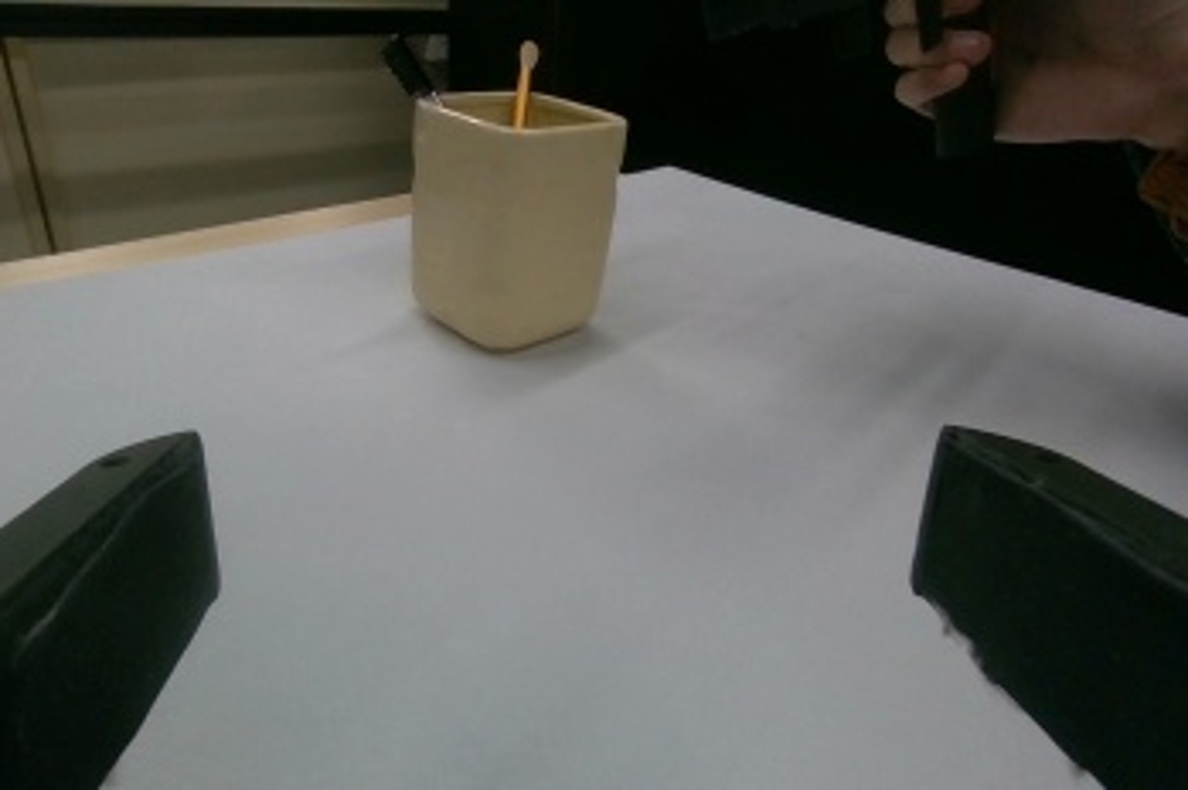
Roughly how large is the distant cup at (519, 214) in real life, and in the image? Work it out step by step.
Real size ≈ 10.4 cm
Edges: (519, 131), (519, 349)
Size in the image = 349 - 131 = 218 px
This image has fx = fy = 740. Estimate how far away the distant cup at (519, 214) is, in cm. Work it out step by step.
Depth = focal length × real size / size in the image = 740 × 10.4 / 218 = 35.3 cm
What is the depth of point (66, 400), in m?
0.307
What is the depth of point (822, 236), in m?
0.585
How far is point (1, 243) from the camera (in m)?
1.304
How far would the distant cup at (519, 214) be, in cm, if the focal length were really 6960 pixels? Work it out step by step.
Depth = focal length × real size / size in the image = 6960 × 10.4 / 218 = 332.0 cm
